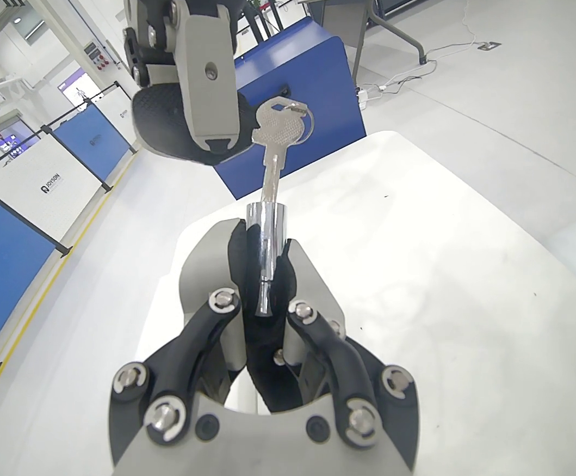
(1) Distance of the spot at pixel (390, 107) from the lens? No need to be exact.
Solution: ~2.0 metres
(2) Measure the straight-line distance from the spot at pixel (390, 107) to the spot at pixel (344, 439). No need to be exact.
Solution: ~2.3 metres
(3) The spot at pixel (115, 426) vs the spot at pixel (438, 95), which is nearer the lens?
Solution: the spot at pixel (115, 426)
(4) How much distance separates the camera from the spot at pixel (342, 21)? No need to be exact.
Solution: ~2.2 metres
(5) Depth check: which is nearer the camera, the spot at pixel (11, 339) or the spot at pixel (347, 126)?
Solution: the spot at pixel (347, 126)
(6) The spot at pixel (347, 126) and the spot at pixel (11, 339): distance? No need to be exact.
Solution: ~3.4 metres
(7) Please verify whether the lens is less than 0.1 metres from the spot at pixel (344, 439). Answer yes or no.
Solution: yes
